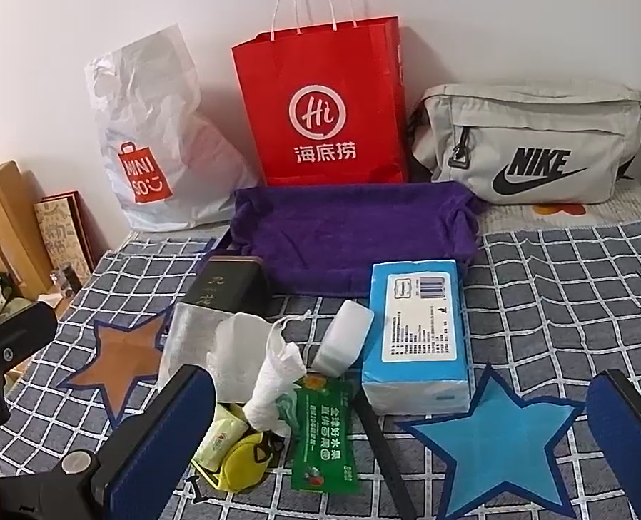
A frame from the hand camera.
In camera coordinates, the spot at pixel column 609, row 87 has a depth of 52.2 centimeters.
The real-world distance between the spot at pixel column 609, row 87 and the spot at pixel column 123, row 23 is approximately 85.8 centimeters.
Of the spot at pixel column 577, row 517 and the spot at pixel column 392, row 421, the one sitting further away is the spot at pixel column 392, row 421.
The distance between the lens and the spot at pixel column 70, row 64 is 76.3 centimeters.
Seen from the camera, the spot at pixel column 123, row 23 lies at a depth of 69.3 centimeters.
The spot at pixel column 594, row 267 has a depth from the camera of 47.4 centimeters.
